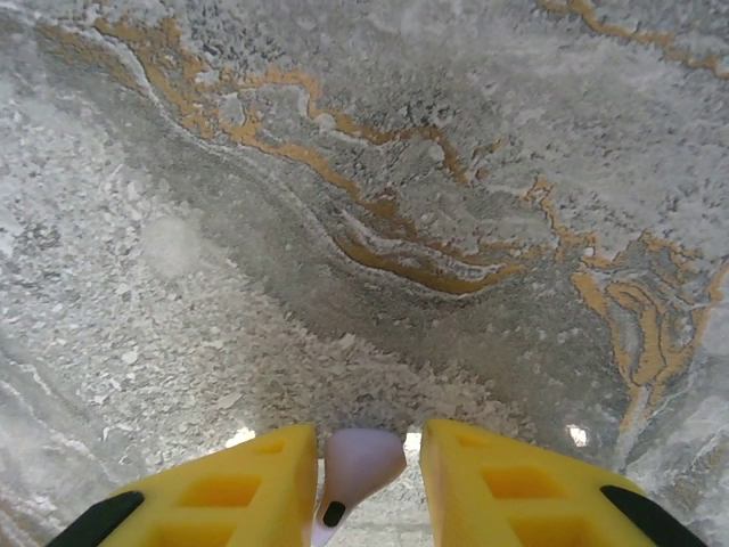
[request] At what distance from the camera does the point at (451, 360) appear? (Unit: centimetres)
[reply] Somewhere near 8.8cm.
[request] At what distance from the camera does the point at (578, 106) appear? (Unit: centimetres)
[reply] Somewhere near 7.5cm.
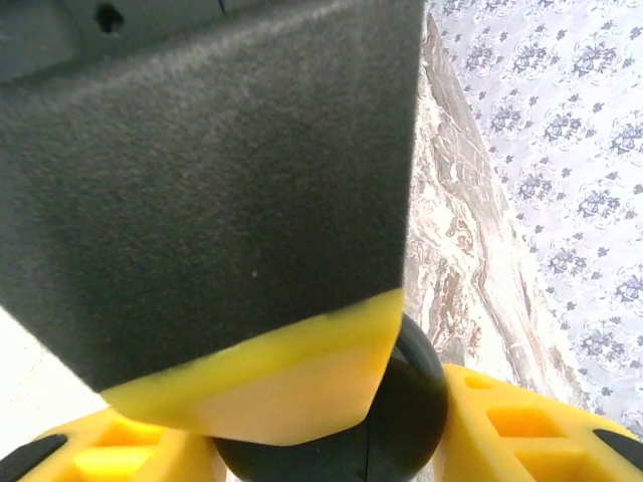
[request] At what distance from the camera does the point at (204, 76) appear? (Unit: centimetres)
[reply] Somewhere near 3.5cm.
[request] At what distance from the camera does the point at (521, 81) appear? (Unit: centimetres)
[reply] Somewhere near 57.6cm.
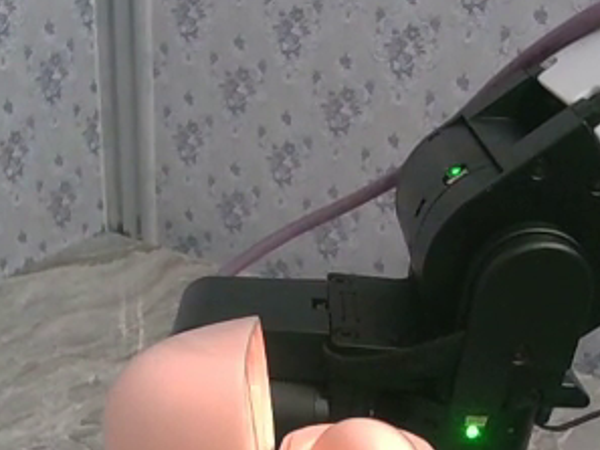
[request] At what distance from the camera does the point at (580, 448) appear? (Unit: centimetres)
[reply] Somewhere near 55.7cm.
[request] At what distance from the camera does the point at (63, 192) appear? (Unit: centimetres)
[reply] Somewhere near 85.1cm.
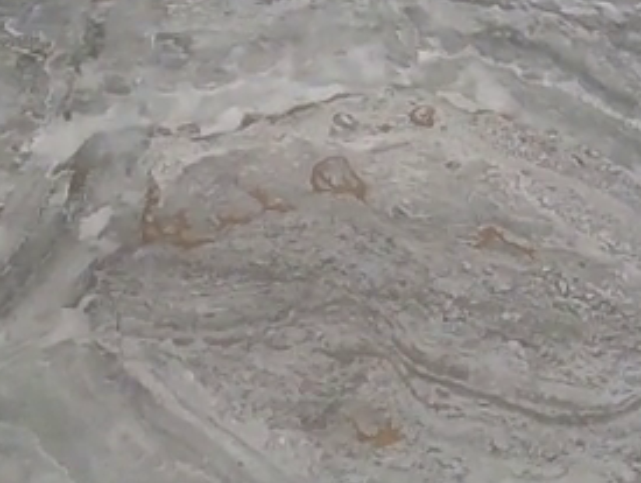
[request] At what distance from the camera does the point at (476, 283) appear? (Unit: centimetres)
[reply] Somewhere near 21.3cm.
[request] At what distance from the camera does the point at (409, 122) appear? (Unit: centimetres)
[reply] Somewhere near 25.2cm.
